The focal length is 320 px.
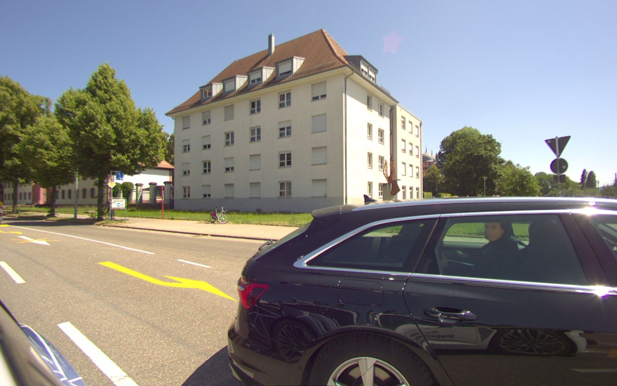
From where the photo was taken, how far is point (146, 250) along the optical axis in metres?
10.2

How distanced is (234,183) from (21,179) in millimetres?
23638

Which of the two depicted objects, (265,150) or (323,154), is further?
(265,150)

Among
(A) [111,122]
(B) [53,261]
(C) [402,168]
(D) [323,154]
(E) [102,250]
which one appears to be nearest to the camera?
(B) [53,261]

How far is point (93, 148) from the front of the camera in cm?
2292

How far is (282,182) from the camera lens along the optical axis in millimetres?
29428

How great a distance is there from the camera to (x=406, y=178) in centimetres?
3845

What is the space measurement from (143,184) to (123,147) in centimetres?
3396

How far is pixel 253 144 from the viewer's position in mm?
31667

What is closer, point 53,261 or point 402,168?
point 53,261

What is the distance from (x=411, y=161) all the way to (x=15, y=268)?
128 feet

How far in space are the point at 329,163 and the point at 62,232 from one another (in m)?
18.3

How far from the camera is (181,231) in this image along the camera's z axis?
1674 centimetres

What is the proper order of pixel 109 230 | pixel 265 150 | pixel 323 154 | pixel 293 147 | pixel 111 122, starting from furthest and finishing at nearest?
1. pixel 265 150
2. pixel 293 147
3. pixel 323 154
4. pixel 111 122
5. pixel 109 230

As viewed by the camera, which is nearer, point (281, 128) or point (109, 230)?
point (109, 230)

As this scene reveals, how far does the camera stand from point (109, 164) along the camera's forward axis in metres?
22.6

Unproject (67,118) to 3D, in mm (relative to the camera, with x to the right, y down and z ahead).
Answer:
(-15672, -4760, 21290)

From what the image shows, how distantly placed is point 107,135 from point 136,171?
3.31 meters

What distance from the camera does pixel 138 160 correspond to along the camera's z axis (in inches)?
925

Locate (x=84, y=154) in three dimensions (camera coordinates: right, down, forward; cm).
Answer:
(-1488, -246, 2177)

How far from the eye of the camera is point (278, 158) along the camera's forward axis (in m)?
29.7

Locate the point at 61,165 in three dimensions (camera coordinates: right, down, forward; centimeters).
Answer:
(-2050, -218, 2710)

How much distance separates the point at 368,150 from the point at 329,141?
4.56 meters
